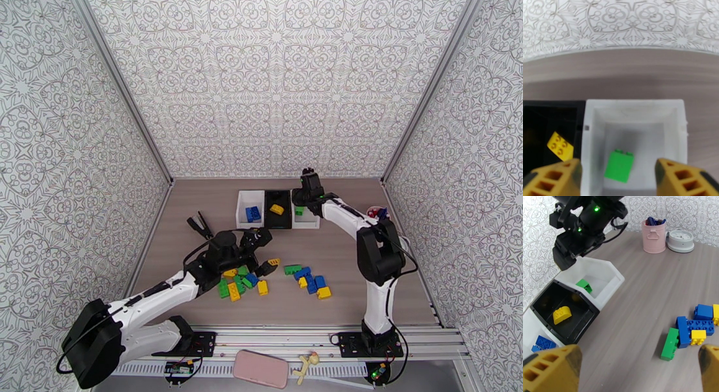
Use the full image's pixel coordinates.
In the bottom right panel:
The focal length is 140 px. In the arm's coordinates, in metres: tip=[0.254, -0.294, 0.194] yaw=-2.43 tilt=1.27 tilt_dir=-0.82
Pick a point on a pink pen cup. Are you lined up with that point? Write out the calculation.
Pink pen cup: at (653, 236)
Going straight down, the gripper lands at: (649, 380)
Offset right in the image ≈ 0.049 m
Offset up in the image ≈ 0.423 m
Image right, in the arm's axes = (cos(yaw), sin(yaw)) = (cos(-2.43), sin(-2.43)) = (-0.757, -0.653)
Image up, in the arm's axes = (-sin(yaw), cos(yaw)) = (0.653, -0.757)
Move = offset right × image right + offset up × image up = 0.049 × (-0.757, -0.653) + 0.423 × (0.653, -0.757) = (0.239, -0.352) m
New position = tip + move = (0.254, -0.294) + (0.239, -0.352) = (0.493, -0.646) m
Distance to move = √(0.239² + (-0.352)²) = 0.425 m
Lined up (within 0.02 m)? 0.425 ≥ 0.02, so no
